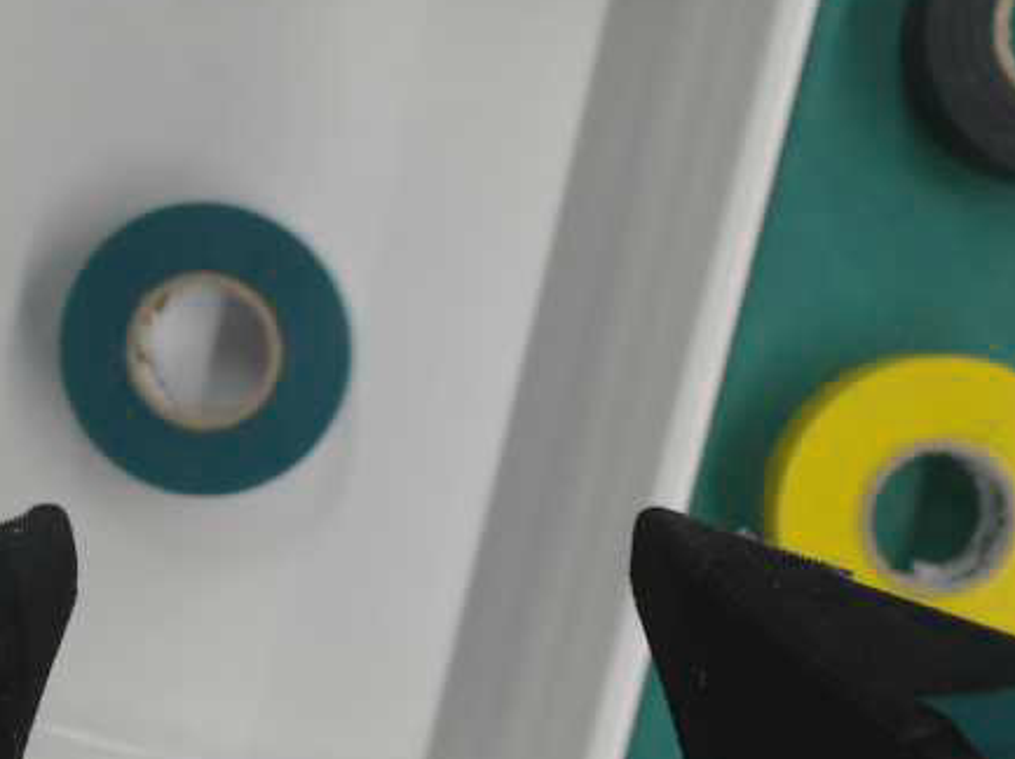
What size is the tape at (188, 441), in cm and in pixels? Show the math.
True size ≈ 6.9 cm
Edge pixels: (206, 204), (206, 493)
Apparent size = 493 - 204 = 289 px
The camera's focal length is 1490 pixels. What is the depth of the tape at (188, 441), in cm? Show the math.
Distance = focal length · true size / apparent size = 1490 · 6.9 / 289 = 35.6 cm
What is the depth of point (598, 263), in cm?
36.9
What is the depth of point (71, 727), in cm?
38.6
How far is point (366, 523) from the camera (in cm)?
37.8
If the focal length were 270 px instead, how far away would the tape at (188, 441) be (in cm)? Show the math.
Distance = focal length · true size / apparent size = 270 · 6.9 / 289 = 6.4 cm
